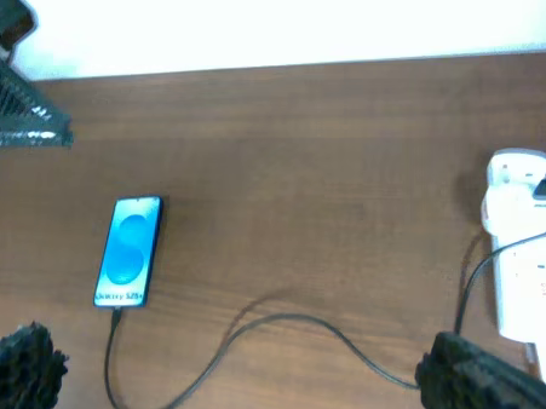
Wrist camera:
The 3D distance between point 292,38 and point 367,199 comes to 29.5 centimeters.
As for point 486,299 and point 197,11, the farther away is point 197,11.
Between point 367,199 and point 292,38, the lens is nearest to point 367,199.
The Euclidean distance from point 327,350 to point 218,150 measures 31.1 centimeters.
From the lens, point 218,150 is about 57.4 centimeters away.
